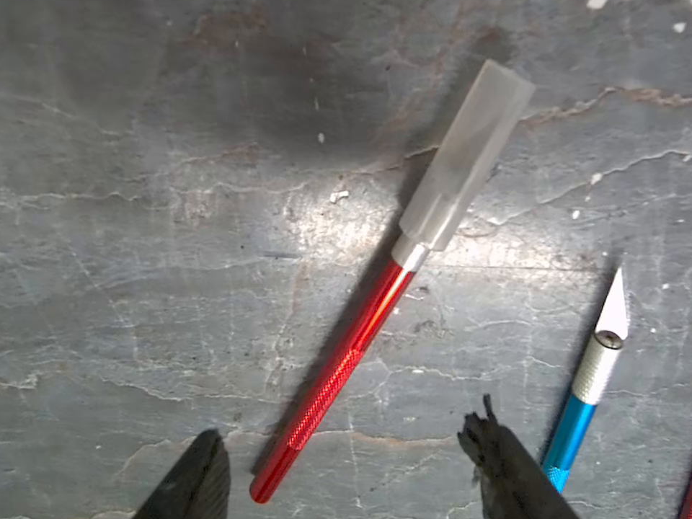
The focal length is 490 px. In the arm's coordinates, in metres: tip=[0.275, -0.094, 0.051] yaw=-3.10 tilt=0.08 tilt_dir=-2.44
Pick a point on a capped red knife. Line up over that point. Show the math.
Capped red knife: pixel (338, 367)
Going straight down, the gripper lands at: (346, 342)
Error right in the image ≈ -0.002 m
Error up in the image ≈ -0.008 m
Image right, in the arm's axes = (cos(yaw), sin(yaw)) = (cos(-3.10), sin(-3.10)) = (-0.999, -0.042)
Image up, in the arm's axes = (-sin(yaw), cos(yaw)) = (0.042, -0.999)
Move = error right × image right + error up × image up = -0.002 × (-0.999, -0.042) + (-0.008) × (0.042, -0.999) = (0.002, 0.008) m
Goal = tip + move = (0.275, -0.094) + (0.002, 0.008) = (0.277, -0.086) m
Distance to move = √(0.002² + 0.008²) = 0.008 m
Lined up to begin with (within 0.02 m)? 0.008 < 0.02, so yes
